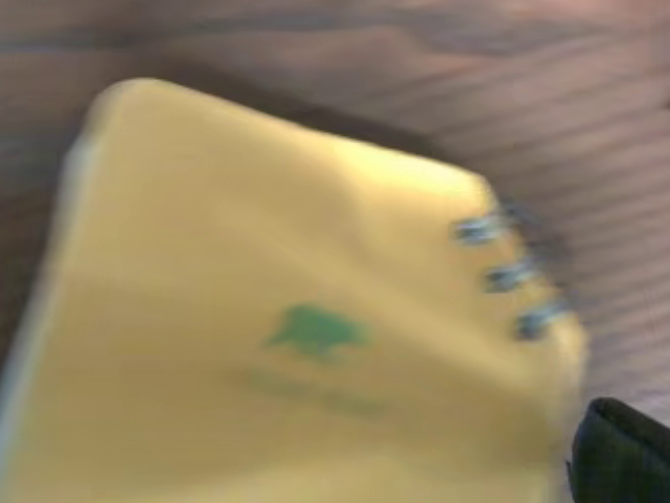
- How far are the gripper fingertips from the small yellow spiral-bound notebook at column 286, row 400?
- 1.3 centimeters.
